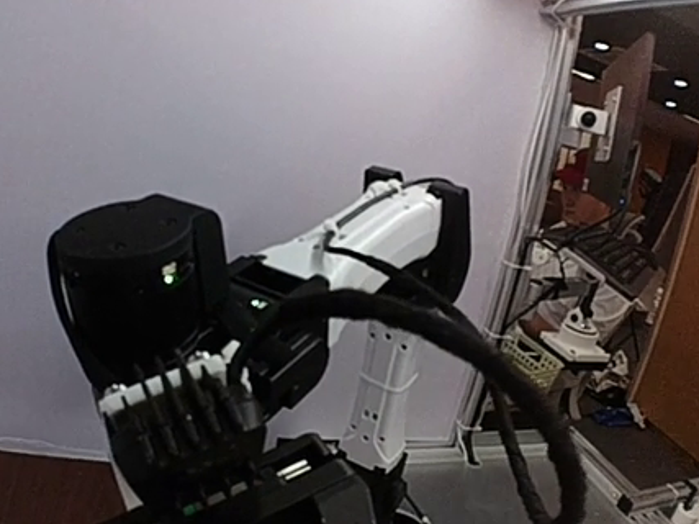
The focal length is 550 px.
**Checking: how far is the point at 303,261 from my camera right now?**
0.341 meters

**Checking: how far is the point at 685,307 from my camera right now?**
2.618 meters

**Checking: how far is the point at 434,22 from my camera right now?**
0.700 meters

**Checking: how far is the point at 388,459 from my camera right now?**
0.557 meters

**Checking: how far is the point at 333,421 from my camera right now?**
0.865 meters

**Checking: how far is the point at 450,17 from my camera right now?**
0.704 meters

